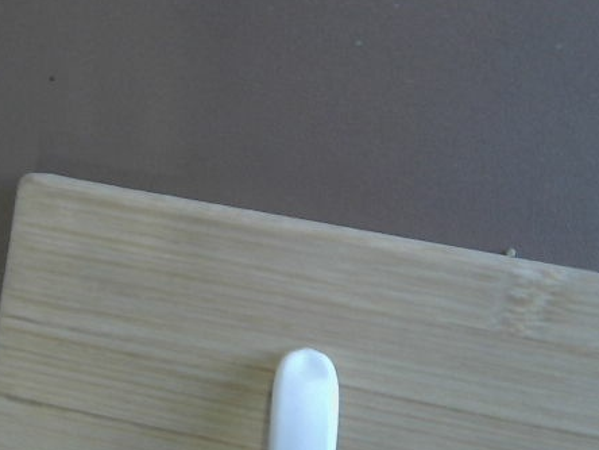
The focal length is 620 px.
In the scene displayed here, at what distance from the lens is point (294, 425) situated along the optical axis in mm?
158

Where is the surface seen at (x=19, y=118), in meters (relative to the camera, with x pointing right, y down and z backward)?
(-0.086, -0.033, -0.187)

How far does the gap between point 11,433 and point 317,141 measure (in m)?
0.122

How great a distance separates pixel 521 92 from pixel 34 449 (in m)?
0.172

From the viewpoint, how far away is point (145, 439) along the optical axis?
0.566 feet

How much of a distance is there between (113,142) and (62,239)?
0.113 ft

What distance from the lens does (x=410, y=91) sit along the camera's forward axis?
0.183 m

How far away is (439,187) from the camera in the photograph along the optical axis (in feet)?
0.602

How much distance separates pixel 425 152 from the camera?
18.3 cm

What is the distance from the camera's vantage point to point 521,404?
169 mm

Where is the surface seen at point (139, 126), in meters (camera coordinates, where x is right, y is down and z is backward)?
(-0.048, -0.030, -0.186)

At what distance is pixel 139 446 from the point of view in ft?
0.566

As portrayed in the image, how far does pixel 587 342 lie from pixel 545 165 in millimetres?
50

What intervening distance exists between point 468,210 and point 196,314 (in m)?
0.083

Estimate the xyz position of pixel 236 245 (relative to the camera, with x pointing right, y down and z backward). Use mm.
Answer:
(-17, 6, -170)

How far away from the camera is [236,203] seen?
0.185 metres

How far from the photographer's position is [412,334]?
169 mm

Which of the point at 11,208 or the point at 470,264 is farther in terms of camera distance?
the point at 11,208
